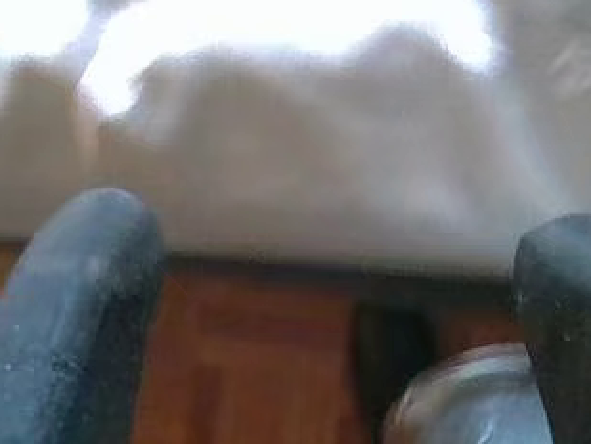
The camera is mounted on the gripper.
### Compare the depth of the wood floor at x=243, y=433 and pixel x=90, y=230; which is closer to the camera?
pixel x=90, y=230

### Give me the range from the camera to pixel x=29, y=247.
83 mm

